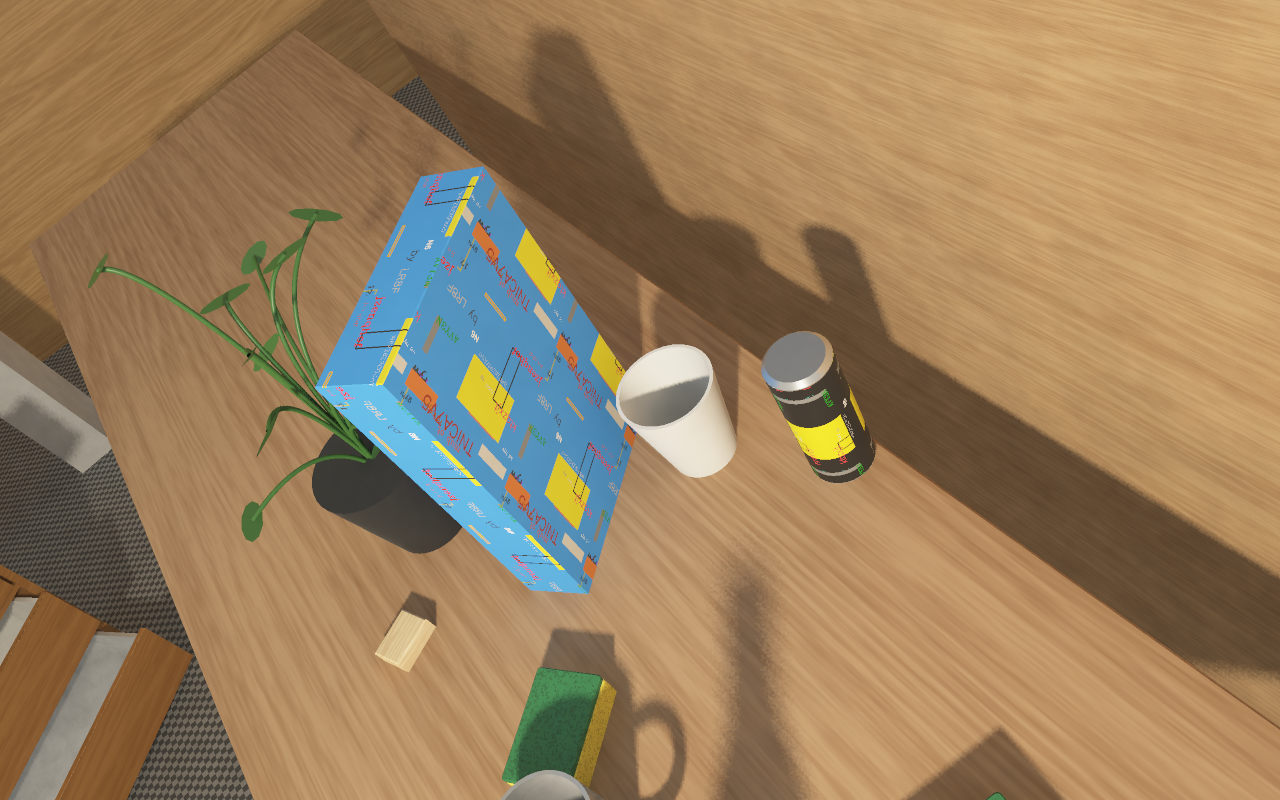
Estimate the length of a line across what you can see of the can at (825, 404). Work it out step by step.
Real size: about 5.0 cm
Opposite edges: (788, 423), (851, 392)
Size in pixels = sqrt((851 - 788)^2 + (423 - 392)^2) = 70 px
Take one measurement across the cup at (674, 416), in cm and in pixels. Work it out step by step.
Real size: about 11.0 cm
Opposite edges: (651, 351), (695, 476)
Size in pixels = sqrt((695 - 651)^2 + (476 - 351)^2) = 133 px
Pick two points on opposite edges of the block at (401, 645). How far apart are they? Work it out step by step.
Real size: about 4.5 cm
Opposite edges: (391, 663), (419, 616)
Size in pixels = sqrt((419 - 391)^2 + (663 - 616)^2) = 55 px
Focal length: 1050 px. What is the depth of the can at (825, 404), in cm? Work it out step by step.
Distance = focal length * real size / size in pixels = 1050 * 5.0 / 70 = 75.0 cm
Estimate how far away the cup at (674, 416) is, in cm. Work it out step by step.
Distance = focal length * real size / size in pixels = 1050 * 11.0 / 133 = 86.8 cm
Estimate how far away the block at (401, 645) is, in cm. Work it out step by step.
Distance = focal length * real size / size in pixels = 1050 * 4.5 / 55 = 85.9 cm
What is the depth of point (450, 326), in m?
0.715
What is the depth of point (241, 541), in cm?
108.2
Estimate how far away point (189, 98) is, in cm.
291.7
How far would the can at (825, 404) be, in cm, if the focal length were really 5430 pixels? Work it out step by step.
Distance = focal length * real size / size in pixels = 5430 * 5.0 / 70 = 387.9 cm
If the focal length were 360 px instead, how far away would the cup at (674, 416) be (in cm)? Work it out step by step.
Distance = focal length * real size / size in pixels = 360 * 11.0 / 133 = 29.8 cm
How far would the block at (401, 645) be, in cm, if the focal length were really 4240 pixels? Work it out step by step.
Distance = focal length * real size / size in pixels = 4240 * 4.5 / 55 = 346.9 cm
